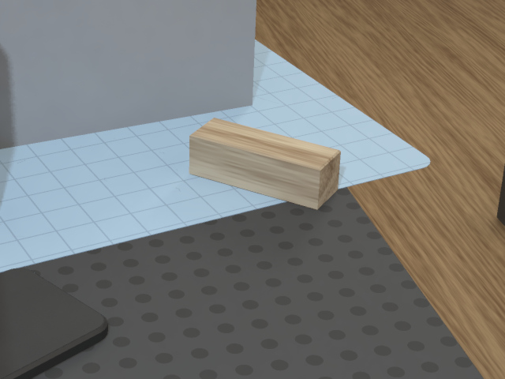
- How far does the block seen at (264, 163) lie from the point of view of this shot? I need it in cm.
- 70.6 cm
- How far from the camera would you say pixel (496, 234) is? I need it in cm.
- 232.8 cm
- Does pixel (199, 267) sit beyond the 110 cm mark from the camera?
- no
